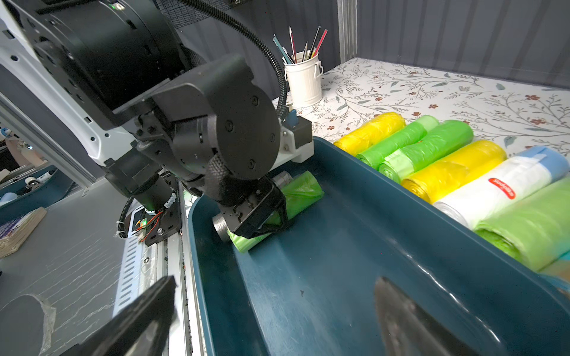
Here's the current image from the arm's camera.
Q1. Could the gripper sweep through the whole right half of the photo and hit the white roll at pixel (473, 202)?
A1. yes

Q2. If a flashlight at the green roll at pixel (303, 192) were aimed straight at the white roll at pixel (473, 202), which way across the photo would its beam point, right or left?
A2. right

